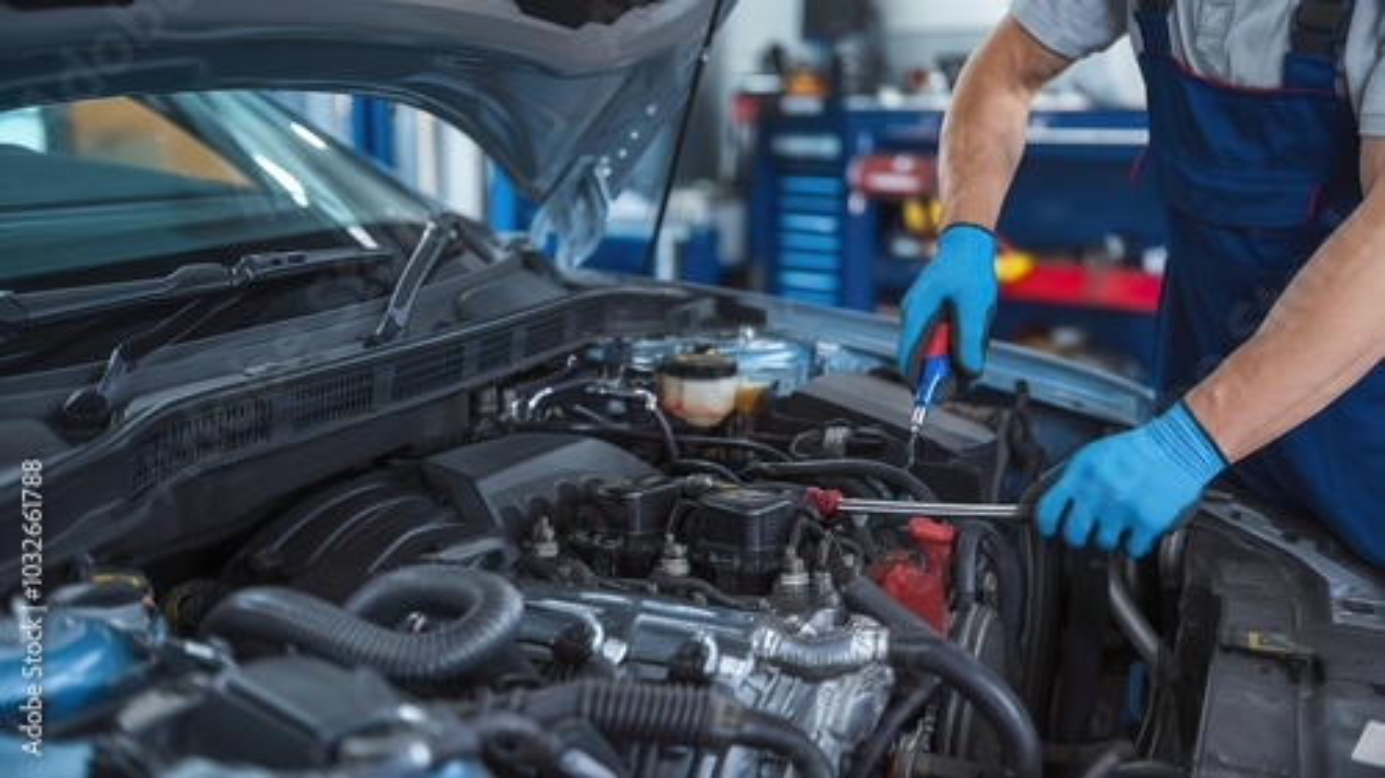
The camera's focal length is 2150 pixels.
What gripper opening do I need for the coolant hose seen at (668,718)? -> roughly 0.04 metres
What gripper opening do I need for the blue latex glove seen at (1131,485)? -> roughly 0.10 metres
What gripper opening do I need for the red engine part seen at (921,571)? -> roughly 0.07 metres
